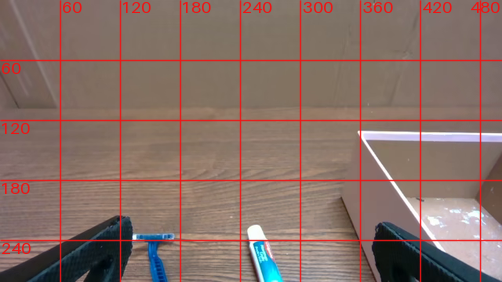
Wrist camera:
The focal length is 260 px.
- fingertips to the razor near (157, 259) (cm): 20.6
